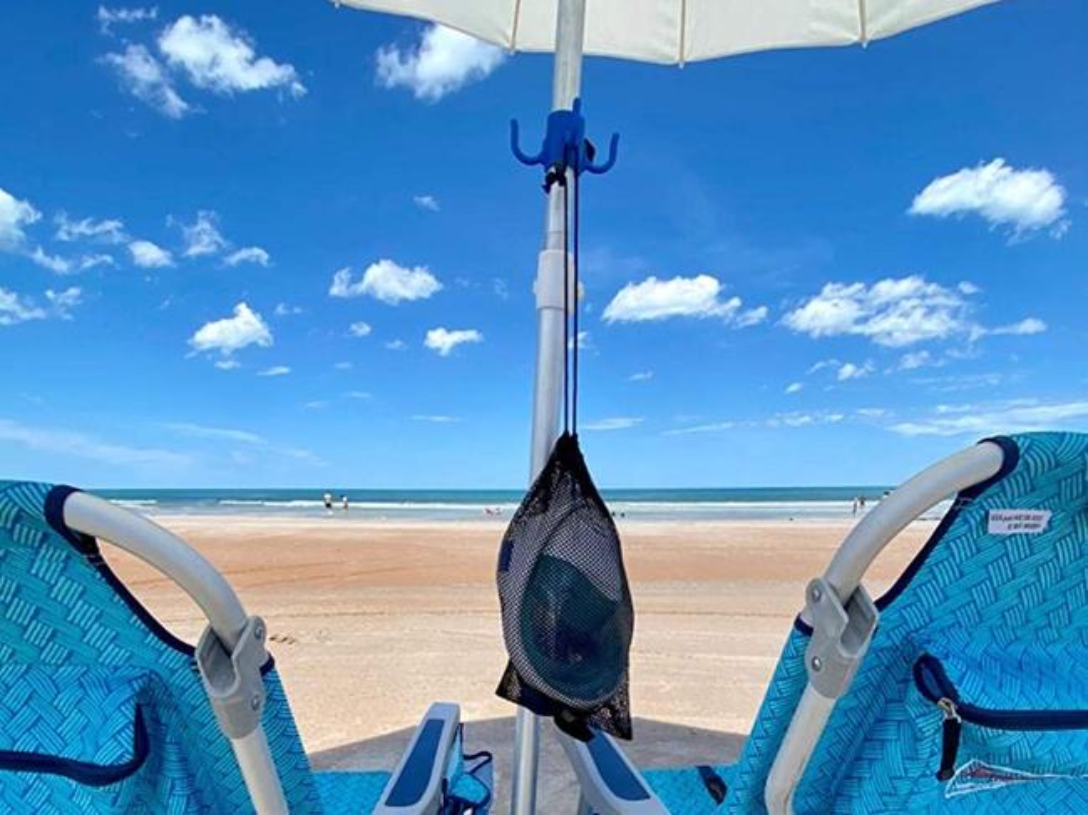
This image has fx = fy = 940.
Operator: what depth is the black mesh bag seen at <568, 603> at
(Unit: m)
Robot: Approx. 1.044 m.
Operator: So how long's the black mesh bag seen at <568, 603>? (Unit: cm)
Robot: Approx. 34.0 cm.
